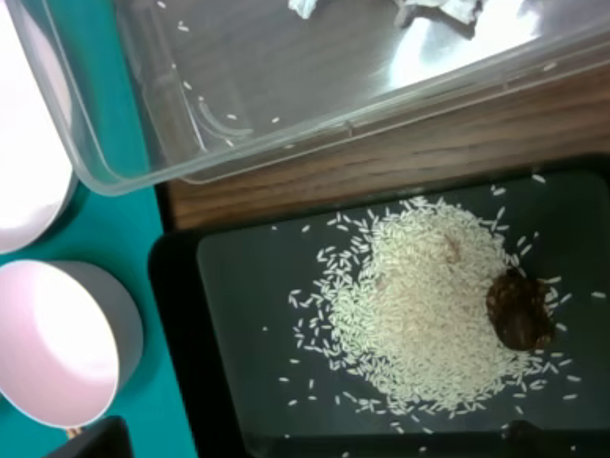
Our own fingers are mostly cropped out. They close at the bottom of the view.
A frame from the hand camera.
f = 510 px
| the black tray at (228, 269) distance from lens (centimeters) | 33.8 |
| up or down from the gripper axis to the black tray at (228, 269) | down |
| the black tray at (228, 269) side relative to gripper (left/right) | left |
